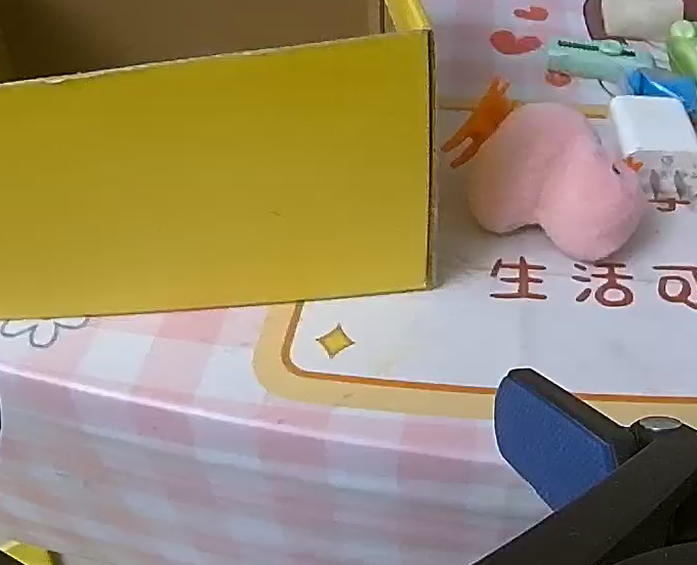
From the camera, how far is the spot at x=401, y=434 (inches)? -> 10.7
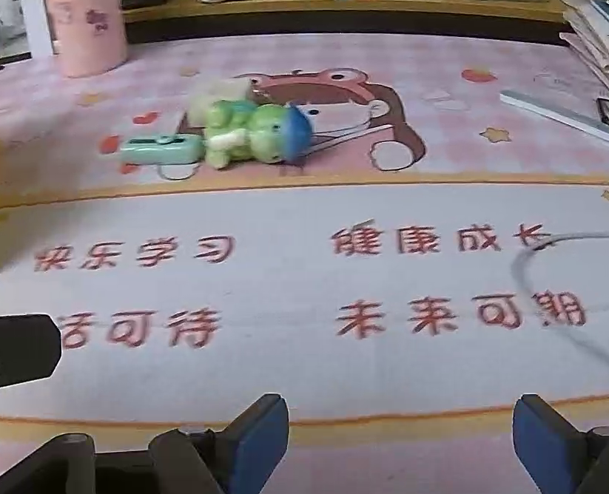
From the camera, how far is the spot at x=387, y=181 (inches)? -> 15.2
